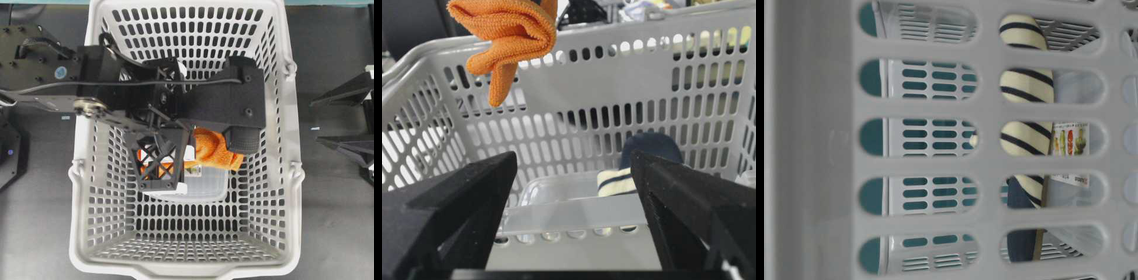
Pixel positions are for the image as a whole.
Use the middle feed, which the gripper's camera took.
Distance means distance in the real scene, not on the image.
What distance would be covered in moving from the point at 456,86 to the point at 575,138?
5.90 inches

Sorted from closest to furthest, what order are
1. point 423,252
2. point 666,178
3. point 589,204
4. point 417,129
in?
point 423,252, point 666,178, point 589,204, point 417,129

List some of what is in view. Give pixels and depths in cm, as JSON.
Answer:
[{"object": "cloth", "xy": [507, 33], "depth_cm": 28.0}]

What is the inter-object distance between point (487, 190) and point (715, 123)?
39.0cm

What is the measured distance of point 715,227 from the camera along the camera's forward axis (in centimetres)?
8.1

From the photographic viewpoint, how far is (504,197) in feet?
0.461

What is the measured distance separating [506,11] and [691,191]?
213 millimetres

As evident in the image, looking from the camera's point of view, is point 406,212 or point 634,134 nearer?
point 406,212

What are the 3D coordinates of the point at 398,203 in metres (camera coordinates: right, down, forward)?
(-0.040, 0.015, 0.089)

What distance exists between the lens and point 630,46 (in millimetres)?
411

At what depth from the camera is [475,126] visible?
0.464 m

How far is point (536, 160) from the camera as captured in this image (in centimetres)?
48.6

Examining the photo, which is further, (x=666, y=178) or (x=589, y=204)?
(x=589, y=204)

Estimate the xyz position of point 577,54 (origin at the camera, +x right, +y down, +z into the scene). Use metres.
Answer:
(0.009, -0.091, 0.414)

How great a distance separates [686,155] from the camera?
47.9cm

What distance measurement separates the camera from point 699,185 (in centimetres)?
10.3

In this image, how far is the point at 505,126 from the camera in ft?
1.489
